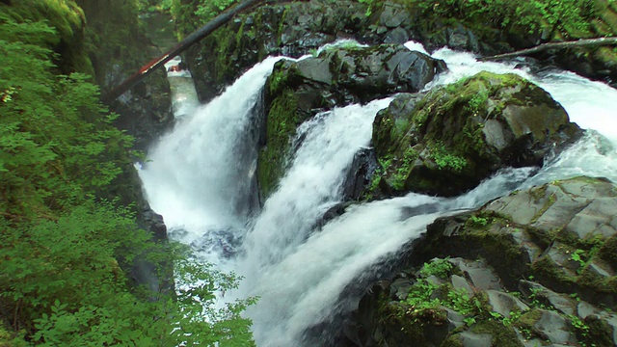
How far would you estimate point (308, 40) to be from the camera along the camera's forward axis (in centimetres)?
1132

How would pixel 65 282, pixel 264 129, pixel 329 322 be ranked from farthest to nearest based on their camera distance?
pixel 264 129 > pixel 329 322 > pixel 65 282

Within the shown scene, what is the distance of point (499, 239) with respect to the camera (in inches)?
151

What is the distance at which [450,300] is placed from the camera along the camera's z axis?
3.51 meters

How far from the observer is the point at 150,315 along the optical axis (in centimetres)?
342

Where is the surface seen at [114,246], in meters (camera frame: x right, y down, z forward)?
(-1.93, 0.72, 3.88)

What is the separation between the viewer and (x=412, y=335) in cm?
359

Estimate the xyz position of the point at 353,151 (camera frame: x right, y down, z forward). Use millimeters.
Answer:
(816, -395, 7098)

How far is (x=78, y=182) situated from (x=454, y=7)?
32.0 feet

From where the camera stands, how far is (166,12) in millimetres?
17453

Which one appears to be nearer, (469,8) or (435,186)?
(435,186)

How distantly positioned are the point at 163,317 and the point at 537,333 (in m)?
2.93

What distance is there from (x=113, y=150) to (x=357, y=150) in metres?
3.95

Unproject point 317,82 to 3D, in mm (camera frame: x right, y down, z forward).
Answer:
(200, -1986, 8500)

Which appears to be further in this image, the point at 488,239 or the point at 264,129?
the point at 264,129

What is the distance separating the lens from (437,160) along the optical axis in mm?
5488

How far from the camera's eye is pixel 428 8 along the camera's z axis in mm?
10570

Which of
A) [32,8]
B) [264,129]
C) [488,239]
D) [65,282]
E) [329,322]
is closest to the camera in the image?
[65,282]

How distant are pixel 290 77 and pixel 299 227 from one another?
349cm

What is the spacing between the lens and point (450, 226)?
4406 mm

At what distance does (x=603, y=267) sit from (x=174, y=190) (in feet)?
34.9

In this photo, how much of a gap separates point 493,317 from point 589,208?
4.88 ft

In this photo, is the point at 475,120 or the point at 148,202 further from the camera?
the point at 148,202
